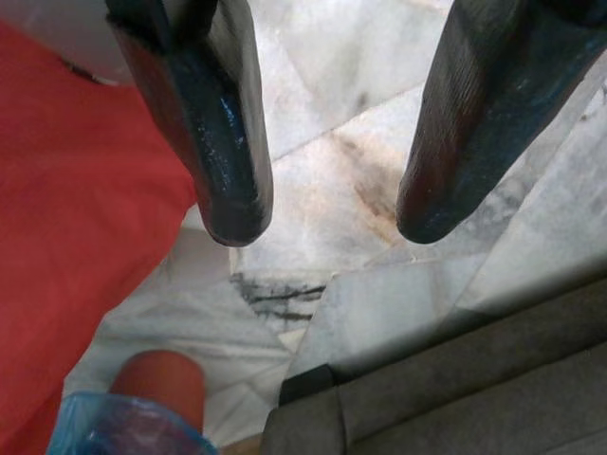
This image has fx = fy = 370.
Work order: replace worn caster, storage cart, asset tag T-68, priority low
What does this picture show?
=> It shows two dark gripper fingers above a pale stone-tiled floor, with red fabric on the left and a grey-brown padded item at the lower right.
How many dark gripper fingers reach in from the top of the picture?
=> Two
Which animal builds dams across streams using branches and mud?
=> The beaver builds dams from branches and mud.
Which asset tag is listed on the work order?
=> The asset tag listed is T-68.
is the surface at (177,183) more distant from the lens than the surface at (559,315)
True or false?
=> False.
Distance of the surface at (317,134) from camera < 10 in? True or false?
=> False.
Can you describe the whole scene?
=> A pair of dark gripper fingers points down over a floor of pale, irregular marble-like tiles with darker veins. Red fabric fills much of the left side, and below it is a reddish-orange object beside translucent blue plastic. A grey-brown upholstered-looking item stretches across the lower right corner.
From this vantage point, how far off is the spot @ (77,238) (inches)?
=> 14.5 in.
